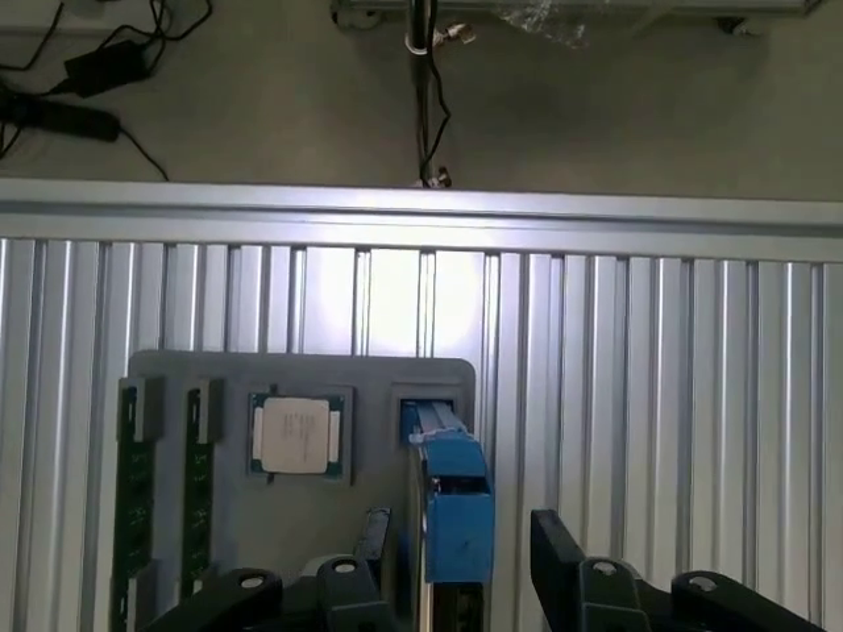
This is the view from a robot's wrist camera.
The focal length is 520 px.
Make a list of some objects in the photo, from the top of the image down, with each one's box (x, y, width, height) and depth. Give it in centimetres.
1. black power adapter: [55, 41, 95, 56]; 114.1 cm
2. gray plastic tray: [129, 352, 347, 262]; 30.1 cm
3. blue connector: [402, 402, 92, 181]; 15.3 cm

